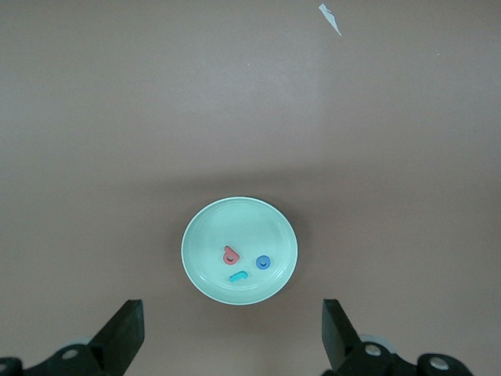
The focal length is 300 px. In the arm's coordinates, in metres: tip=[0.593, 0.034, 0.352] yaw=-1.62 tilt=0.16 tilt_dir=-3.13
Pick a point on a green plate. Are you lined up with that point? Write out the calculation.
Green plate: at (239, 247)
Going straight down, the gripper lands at: (244, 176)
Offset right in the picture ≈ -0.013 m
Offset up in the picture ≈ -0.126 m
Picture right, in the arm's axes = (cos(yaw), sin(yaw)) = (cos(-1.62), sin(-1.62)) = (-0.049, -0.999)
Picture up, in the arm's axes = (-sin(yaw), cos(yaw)) = (0.999, -0.049)
Move = offset right × picture right + offset up × picture up = -0.013 × (-0.049, -0.999) + (-0.126) × (0.999, -0.049) = (-0.125, 0.019) m
Goal = tip + move = (0.593, 0.034) + (-0.125, 0.019) = (0.468, 0.053) m
Length of the move = √((-0.125)² + 0.019²) = 0.126 m
Lined up (within 0.02 m)? 0.126 ≥ 0.02, so no
